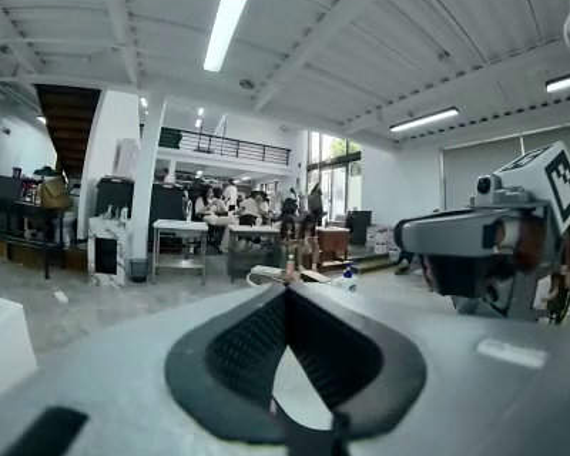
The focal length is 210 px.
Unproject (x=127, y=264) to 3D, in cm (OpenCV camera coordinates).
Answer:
(-197.4, 53.8, 239.9)

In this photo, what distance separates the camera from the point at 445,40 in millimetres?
1374

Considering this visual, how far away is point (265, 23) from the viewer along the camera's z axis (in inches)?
59.14

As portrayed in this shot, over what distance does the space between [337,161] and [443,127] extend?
8.730 ft

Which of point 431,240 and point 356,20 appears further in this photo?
point 356,20

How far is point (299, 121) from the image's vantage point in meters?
3.565

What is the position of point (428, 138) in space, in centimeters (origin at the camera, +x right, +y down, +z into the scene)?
(331.4, -189.6, 411.8)

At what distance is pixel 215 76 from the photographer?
2.477 meters

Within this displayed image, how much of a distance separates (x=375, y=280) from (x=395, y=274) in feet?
1.957

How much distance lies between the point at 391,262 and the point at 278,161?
361.4cm

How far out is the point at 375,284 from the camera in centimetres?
336.4

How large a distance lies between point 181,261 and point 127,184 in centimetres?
138.1

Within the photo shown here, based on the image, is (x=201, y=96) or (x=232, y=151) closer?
(x=201, y=96)

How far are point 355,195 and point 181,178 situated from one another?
464.2 cm

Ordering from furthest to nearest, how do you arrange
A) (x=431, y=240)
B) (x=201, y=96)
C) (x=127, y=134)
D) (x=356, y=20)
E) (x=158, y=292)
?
(x=127, y=134) → (x=201, y=96) → (x=158, y=292) → (x=356, y=20) → (x=431, y=240)

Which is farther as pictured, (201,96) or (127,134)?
(127,134)

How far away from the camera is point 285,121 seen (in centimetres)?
345.7

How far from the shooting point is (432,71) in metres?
1.941

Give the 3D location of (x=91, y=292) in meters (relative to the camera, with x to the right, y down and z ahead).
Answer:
(-2.098, 0.823, 1.913)

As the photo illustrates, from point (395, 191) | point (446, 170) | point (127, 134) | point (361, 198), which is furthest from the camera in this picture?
point (361, 198)

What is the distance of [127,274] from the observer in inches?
95.86

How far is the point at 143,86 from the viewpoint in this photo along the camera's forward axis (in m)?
2.345

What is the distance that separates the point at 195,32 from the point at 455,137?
16.602 feet
